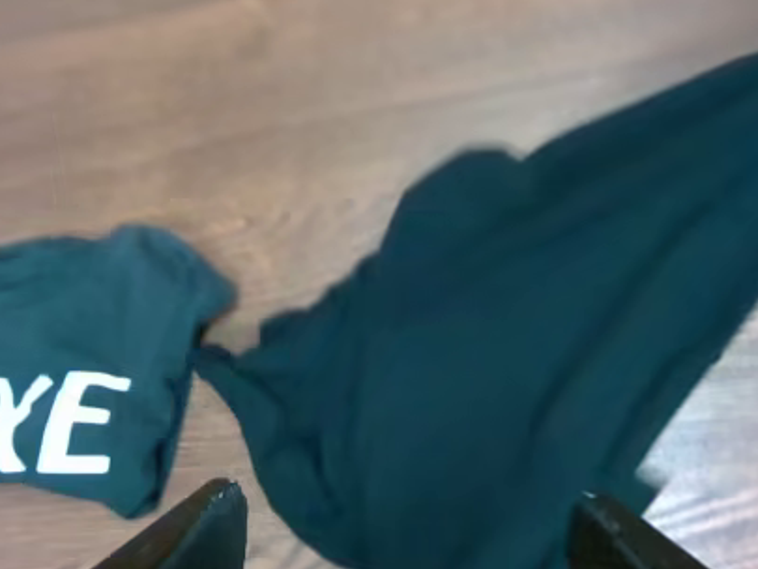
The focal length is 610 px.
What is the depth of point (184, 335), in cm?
50.3
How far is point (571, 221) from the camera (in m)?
0.491
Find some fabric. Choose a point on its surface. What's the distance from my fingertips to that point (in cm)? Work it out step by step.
Where the fingertips would meet: pixel (406, 512), depth ≈ 9.5 cm
Fabric: pixel (66, 339), depth ≈ 50.3 cm
Ahead = object depth − fingertip depth = 50.3 − 9.5 = 40.8 cm
Right of the fingertips ≈ -28.7 cm
Down from the fingertips ≈ 0.1 cm
Total distance = √(ahead² + right² + down²) = √(40.8² + (-28.7)² + 0.1²) = 49.9 cm
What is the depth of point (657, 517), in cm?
45.8
